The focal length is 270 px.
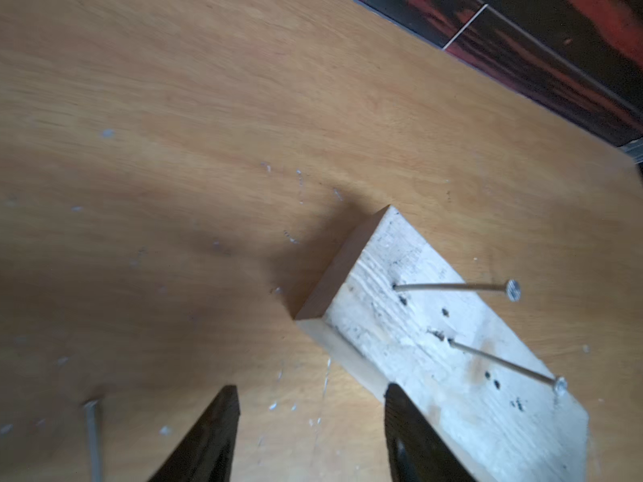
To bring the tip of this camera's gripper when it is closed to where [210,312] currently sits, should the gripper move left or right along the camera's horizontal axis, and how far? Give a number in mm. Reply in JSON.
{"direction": "left", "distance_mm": 51}

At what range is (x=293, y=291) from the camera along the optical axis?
0.160 m

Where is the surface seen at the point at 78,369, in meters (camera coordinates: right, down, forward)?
(-0.101, 0.050, 0.106)

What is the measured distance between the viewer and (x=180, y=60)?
0.546 ft

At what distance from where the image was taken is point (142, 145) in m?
0.141

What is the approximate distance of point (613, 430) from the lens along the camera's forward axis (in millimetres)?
281

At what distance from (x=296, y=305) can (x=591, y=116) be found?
0.614 m

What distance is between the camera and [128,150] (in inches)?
5.40

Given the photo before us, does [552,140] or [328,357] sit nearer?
[328,357]

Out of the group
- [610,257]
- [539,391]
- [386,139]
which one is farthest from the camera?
[610,257]

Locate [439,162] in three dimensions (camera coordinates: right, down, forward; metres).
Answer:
(0.111, -0.069, 0.265)

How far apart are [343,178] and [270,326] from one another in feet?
0.371

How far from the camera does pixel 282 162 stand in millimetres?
181

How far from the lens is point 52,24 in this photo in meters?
0.136

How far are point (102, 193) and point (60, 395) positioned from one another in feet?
0.276

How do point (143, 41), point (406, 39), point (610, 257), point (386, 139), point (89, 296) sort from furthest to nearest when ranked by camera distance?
point (610, 257) > point (406, 39) > point (386, 139) > point (143, 41) > point (89, 296)

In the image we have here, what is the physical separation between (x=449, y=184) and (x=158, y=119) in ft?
0.791

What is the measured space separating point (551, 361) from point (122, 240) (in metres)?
0.354

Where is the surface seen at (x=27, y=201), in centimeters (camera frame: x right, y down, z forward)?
(-13.1, -1.7, 11.2)

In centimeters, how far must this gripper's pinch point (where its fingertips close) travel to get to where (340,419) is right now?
7.5

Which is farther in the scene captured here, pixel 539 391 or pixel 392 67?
pixel 392 67

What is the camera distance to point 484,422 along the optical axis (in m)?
0.151

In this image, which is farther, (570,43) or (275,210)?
(570,43)

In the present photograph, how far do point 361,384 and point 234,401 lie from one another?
3.88 inches

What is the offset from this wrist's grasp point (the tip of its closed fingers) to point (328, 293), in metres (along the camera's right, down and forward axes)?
(0.009, -0.025, 0.047)

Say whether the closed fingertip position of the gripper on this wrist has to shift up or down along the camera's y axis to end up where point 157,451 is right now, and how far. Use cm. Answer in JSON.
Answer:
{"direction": "down", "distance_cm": 3.4}

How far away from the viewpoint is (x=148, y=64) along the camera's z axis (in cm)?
15.6
